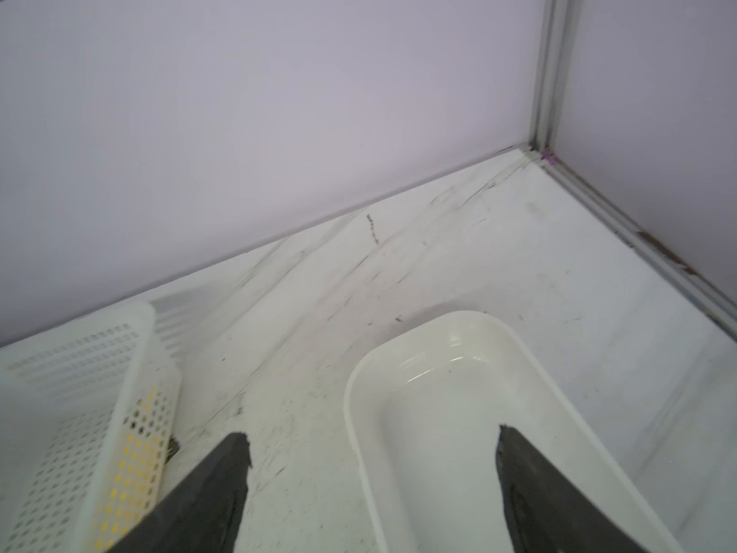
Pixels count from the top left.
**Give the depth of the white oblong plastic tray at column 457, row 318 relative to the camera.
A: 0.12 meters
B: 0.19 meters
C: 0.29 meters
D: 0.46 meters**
C

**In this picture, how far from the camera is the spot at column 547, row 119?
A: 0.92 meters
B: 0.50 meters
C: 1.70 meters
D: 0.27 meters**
B

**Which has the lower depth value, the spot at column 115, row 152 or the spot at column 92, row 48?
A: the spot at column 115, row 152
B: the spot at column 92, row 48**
B

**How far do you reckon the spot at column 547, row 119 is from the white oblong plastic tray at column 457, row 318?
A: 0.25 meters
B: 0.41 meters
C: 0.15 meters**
B

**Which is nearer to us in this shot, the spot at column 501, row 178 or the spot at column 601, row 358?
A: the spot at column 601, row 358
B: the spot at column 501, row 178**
A

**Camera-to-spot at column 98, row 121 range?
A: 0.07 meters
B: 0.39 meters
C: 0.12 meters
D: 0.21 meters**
B

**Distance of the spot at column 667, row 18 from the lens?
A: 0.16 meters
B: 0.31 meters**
B

